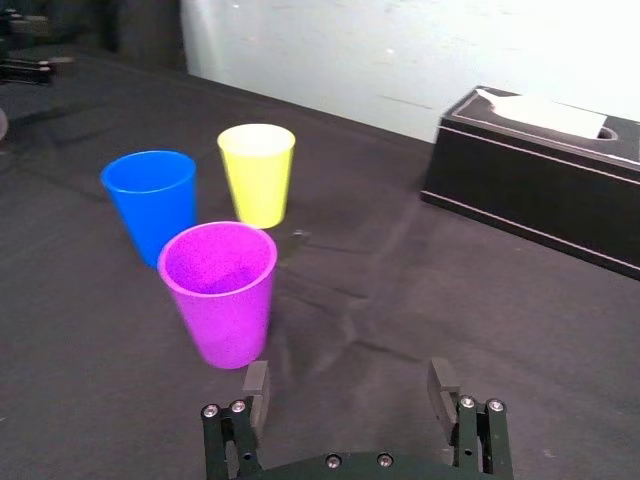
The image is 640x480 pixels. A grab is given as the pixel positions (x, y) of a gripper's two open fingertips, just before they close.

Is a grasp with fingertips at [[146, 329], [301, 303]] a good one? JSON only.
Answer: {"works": true}

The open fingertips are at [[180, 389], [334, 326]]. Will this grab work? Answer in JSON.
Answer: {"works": false, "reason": "misses"}

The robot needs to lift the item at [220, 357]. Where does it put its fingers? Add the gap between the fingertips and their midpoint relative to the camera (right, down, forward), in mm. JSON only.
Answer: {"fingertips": [[150, 304], [294, 279]], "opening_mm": 87, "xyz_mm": [-61, 28, 242]}

